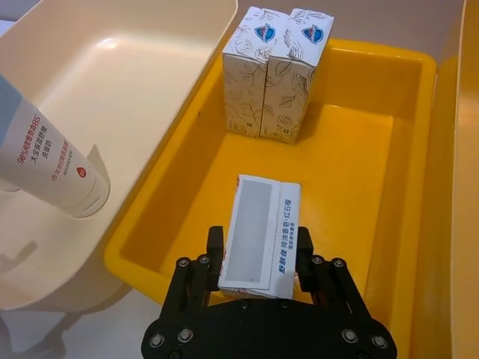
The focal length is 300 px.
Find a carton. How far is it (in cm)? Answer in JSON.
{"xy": [300, 45], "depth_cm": 21.0}
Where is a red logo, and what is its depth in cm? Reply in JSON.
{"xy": [80, 170], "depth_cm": 25.1}
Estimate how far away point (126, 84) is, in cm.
37.0
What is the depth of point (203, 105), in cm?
24.1
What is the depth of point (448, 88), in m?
0.18
